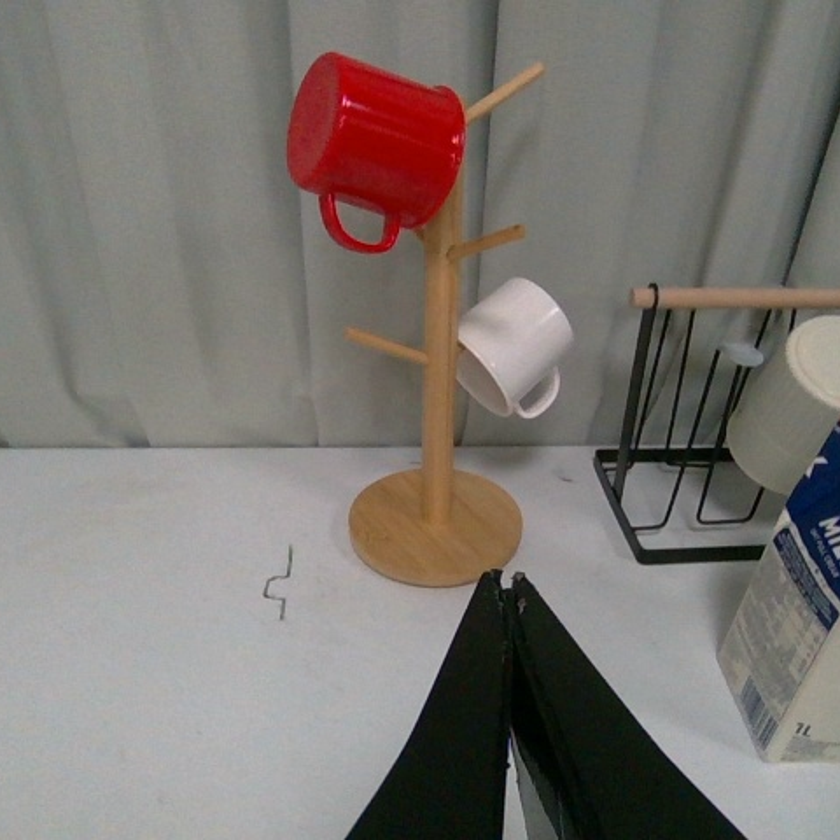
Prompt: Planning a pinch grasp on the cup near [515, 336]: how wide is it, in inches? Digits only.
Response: 3.4

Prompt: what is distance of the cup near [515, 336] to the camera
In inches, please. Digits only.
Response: 17.4

